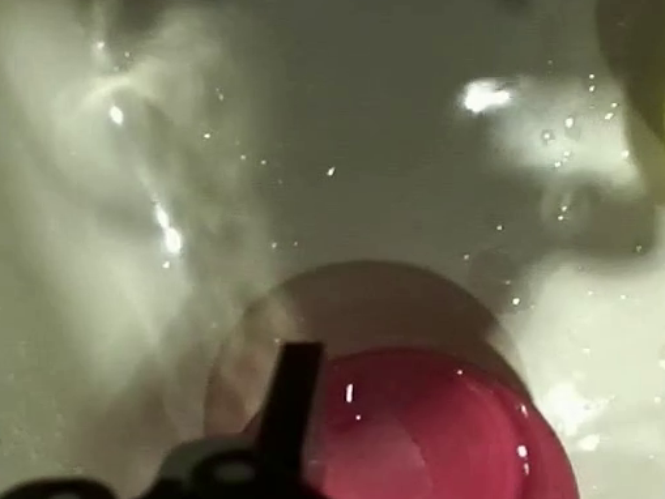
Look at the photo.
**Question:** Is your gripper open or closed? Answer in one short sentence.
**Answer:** I can't tell, because only one dark finger-like part is clearly visible.

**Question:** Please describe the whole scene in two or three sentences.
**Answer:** The view looks down on a shiny, pale grey-green surface with bright reflections and small droplets or specks scattered over it. A glossy, rounded pinkish-red object, which looks like a bowl or cup, sits at the bottom of the view. A dark part, probably belonging to your gripper, reaches in at the lower left in front of it.

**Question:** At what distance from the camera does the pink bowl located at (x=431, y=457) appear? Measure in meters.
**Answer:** about 0.331 m

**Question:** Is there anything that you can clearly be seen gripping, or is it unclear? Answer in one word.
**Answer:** Unclear

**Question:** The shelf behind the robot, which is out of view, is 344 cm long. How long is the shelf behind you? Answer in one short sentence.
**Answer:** The shelf behind me is 344 cm long.

